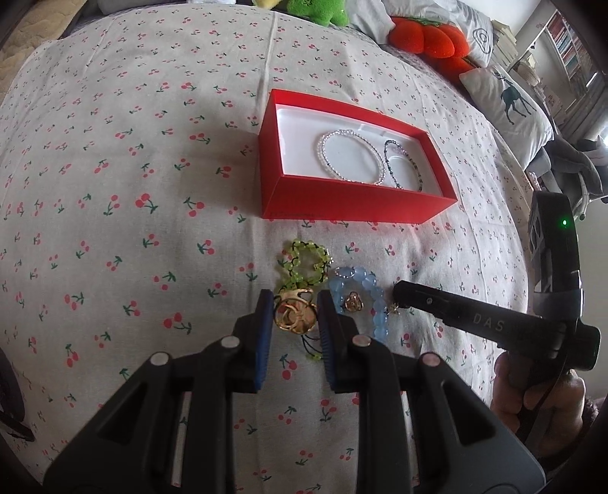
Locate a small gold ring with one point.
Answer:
(353, 302)

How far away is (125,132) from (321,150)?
181 millimetres

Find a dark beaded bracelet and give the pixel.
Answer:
[387,167]

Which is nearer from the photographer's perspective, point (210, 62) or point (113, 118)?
point (113, 118)

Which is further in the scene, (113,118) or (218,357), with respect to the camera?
(113,118)

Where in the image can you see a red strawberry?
[429, 37]

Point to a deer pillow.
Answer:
[508, 99]

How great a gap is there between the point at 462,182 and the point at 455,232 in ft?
0.403

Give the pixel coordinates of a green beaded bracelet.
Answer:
(304,263)

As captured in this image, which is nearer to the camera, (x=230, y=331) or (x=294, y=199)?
(x=230, y=331)

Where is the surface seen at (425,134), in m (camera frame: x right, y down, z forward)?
(0.148, -0.119, 0.214)

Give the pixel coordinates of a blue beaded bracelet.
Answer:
(365,277)

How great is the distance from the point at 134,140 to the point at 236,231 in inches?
5.10

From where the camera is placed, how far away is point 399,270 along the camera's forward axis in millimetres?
197

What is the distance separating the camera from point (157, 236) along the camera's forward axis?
13.9cm

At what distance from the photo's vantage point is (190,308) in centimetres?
13.3

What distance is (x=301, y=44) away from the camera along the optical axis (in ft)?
0.896

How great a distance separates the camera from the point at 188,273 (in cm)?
13.9

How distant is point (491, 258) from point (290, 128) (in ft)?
1.106

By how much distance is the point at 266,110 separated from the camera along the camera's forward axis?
174 mm

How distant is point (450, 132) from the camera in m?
0.367

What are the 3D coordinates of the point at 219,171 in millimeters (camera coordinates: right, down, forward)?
(-60, -54, 175)

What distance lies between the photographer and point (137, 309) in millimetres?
120
